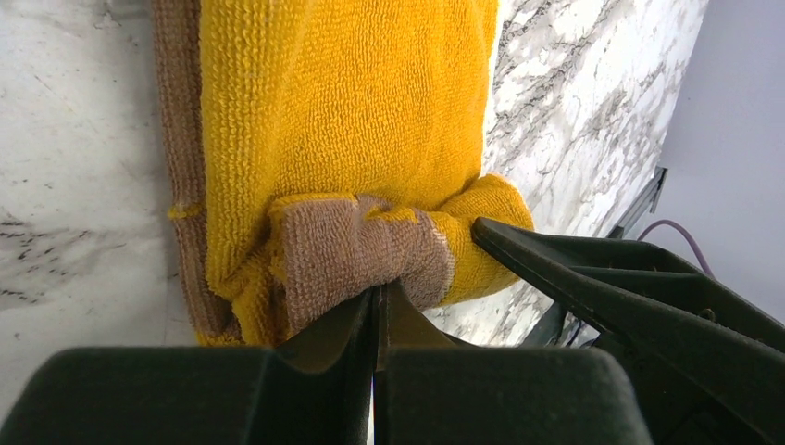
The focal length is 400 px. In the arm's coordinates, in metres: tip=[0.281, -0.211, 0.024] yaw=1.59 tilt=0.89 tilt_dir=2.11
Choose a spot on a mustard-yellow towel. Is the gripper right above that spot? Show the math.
Mustard-yellow towel: pixel (344, 82)
Spot straight below the gripper: (346, 260)
Gap right in the picture ≈ -0.007 m
Gap up in the picture ≈ 0.069 m
Picture right, in the arm's axes = (cos(yaw), sin(yaw)) = (cos(1.59), sin(1.59)) = (-0.019, 1.000)
Picture up, in the arm's axes = (-sin(yaw), cos(yaw)) = (-1.000, -0.019)
Move = gap right × picture right + gap up × picture up = -0.007 × (-0.019, 1.000) + 0.069 × (-1.000, -0.019) = (-0.069, -0.008) m
Goal = tip + move = (0.281, -0.211) + (-0.069, -0.008) = (0.212, -0.219) m
Length of the move = √((-0.069)² + (-0.008)²) = 0.069 m
Lined up (within 0.02 m)? 0.069 ≥ 0.02, so no
